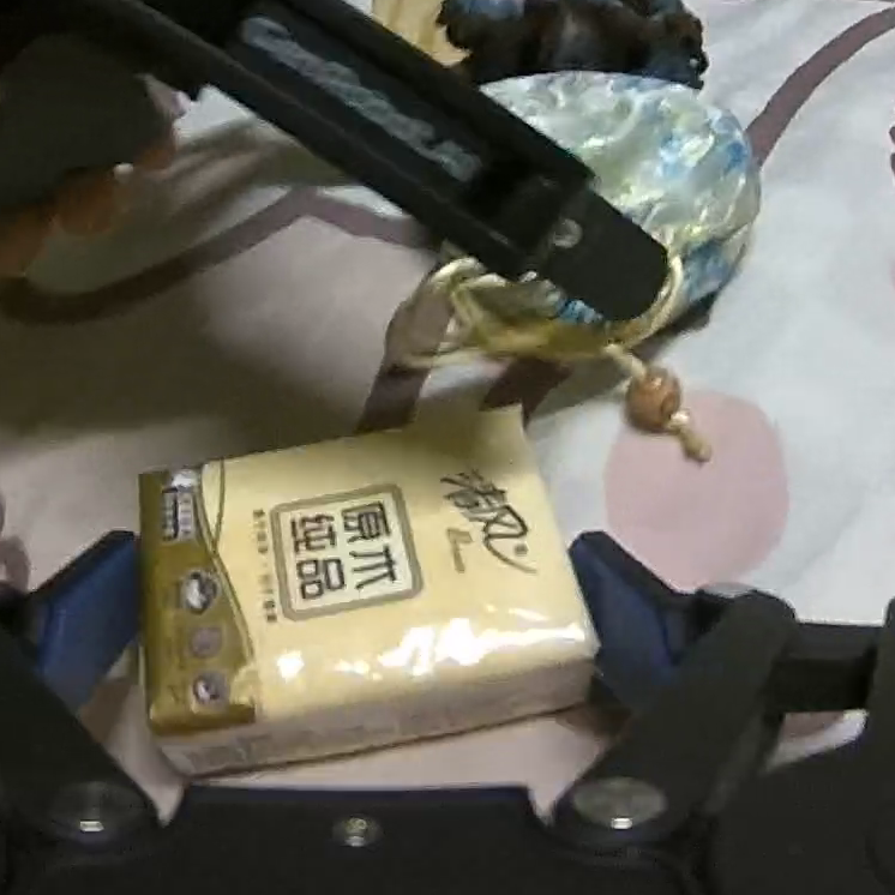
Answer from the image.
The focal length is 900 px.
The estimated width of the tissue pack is 2.4in.
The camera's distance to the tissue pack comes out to 4.6in.
